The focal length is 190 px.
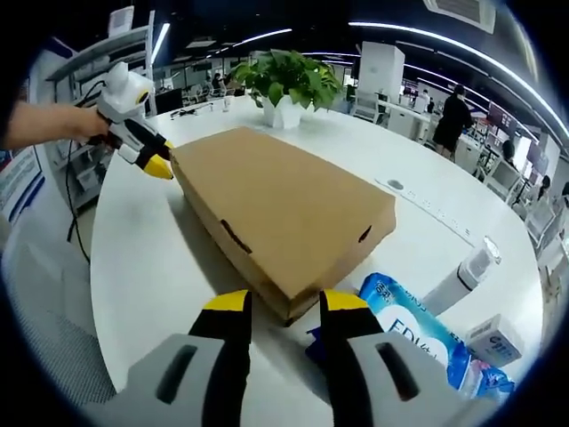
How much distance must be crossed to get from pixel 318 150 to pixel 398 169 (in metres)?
0.23

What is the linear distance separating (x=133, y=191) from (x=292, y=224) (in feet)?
1.31

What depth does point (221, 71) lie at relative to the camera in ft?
15.96

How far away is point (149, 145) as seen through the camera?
0.790 ft

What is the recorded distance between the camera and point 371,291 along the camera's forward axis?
150 mm

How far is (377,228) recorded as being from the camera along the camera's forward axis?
0.15 metres

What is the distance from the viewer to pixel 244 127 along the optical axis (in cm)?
30.2

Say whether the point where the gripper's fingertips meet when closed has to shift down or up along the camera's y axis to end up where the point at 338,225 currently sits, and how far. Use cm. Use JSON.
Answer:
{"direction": "up", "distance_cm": 4.4}

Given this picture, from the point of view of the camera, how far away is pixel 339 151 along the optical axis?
19.30 inches

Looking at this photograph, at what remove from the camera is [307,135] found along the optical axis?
58.0cm

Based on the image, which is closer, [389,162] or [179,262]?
[179,262]

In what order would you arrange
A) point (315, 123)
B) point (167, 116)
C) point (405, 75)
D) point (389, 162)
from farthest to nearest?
point (405, 75) → point (167, 116) → point (315, 123) → point (389, 162)

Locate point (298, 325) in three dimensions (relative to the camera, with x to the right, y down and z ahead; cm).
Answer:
(1.3, 11.4, 16.1)

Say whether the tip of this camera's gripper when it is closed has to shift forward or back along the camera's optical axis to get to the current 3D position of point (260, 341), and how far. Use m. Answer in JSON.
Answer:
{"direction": "forward", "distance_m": 0.019}

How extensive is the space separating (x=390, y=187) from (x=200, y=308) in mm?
409

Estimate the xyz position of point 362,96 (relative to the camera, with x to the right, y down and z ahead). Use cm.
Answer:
(132.7, -196.2, 259.4)

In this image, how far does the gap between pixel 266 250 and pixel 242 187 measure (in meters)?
0.07

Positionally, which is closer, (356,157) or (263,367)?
(263,367)

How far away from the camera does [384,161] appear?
1.550ft

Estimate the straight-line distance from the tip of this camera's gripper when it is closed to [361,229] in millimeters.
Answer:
62

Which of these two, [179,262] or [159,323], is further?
[179,262]

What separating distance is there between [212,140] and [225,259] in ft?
0.58

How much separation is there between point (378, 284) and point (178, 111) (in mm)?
1533

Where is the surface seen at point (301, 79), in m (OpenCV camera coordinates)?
(0.052, -0.410, 0.482)

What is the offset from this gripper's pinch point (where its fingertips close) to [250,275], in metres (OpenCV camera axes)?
(-0.037, -0.008, 0.001)

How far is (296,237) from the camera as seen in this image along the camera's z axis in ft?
0.41

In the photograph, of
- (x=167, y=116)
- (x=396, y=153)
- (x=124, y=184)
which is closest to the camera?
(x=124, y=184)
